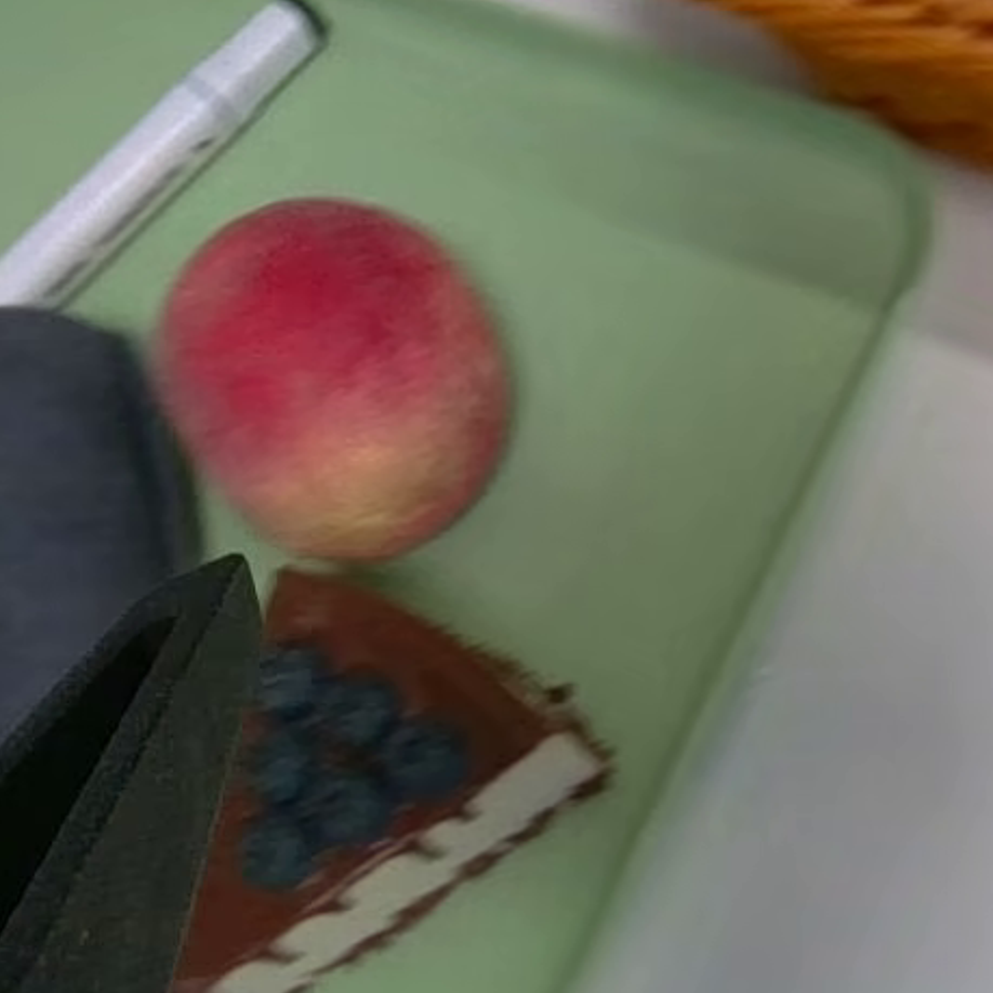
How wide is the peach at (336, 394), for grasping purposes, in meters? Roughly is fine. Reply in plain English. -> The physical width of the peach at (336, 394) comes out to 0.07 m.
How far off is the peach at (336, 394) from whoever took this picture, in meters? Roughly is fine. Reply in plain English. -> The z-distance from the camera to the peach at (336, 394) is 0.27 m.
